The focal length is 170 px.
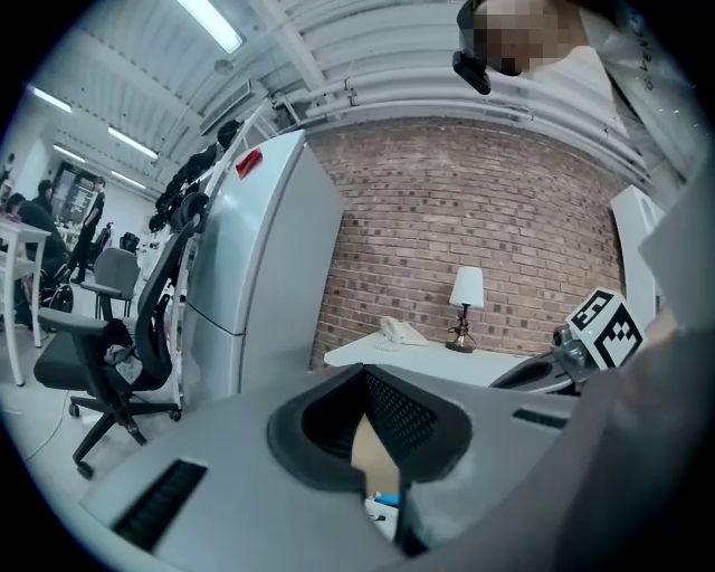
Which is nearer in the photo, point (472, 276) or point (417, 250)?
point (472, 276)

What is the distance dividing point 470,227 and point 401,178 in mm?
557

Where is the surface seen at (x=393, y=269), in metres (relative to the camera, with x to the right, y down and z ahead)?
(0.191, -0.075, 0.938)

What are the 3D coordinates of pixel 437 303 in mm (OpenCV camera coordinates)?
(406, 107, 835)

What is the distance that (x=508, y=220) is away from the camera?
764 mm

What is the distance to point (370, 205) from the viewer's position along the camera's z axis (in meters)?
1.053

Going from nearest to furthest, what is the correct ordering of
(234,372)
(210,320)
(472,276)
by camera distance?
1. (234,372)
2. (210,320)
3. (472,276)

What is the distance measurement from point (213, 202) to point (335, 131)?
1.375 m

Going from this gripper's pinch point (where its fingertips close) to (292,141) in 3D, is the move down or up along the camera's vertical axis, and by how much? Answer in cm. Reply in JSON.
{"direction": "up", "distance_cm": 63.3}

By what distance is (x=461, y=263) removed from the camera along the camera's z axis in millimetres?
826

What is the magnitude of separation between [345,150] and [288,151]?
94.5cm

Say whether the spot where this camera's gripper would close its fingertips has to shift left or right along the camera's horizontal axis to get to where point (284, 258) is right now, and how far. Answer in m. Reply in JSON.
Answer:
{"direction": "left", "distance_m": 0.309}

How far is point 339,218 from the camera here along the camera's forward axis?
0.991m

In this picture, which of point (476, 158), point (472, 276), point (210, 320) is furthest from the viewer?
point (476, 158)

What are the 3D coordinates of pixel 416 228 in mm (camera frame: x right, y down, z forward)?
(329, -321, 935)

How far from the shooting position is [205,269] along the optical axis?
1.866 feet

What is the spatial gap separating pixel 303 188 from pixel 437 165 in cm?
91.6

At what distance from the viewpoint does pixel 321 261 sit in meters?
0.892

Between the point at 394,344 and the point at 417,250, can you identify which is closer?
the point at 394,344

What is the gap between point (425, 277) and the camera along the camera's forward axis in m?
0.877

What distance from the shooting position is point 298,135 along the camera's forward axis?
1.758 feet

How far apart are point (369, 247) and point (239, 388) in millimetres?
940

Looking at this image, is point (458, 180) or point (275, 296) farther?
point (458, 180)

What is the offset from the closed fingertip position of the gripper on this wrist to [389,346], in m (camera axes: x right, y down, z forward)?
(0.091, 0.163, 0.434)

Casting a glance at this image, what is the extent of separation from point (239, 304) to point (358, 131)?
168.8 cm

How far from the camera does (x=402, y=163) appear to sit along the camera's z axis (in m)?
1.033

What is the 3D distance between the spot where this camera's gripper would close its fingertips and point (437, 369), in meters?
0.391
